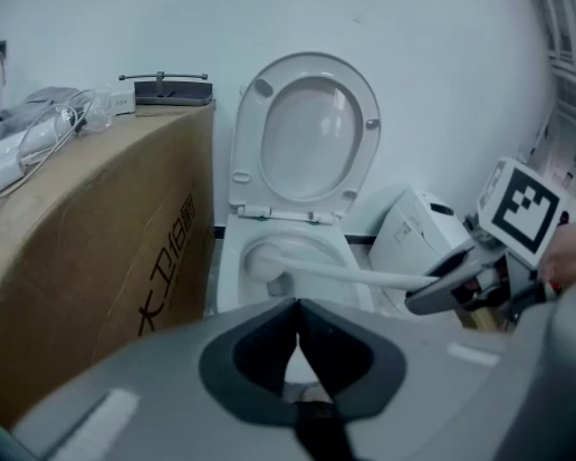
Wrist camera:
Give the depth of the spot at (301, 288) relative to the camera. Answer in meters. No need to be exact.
About 0.55 m.
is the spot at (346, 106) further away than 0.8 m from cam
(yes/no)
No.
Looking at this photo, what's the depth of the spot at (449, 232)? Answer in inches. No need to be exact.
About 23 in.
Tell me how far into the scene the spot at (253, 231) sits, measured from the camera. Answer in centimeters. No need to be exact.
About 45 cm.
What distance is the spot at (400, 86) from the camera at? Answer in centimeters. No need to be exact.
About 45 cm.
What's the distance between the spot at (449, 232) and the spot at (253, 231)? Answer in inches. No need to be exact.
About 33 in.
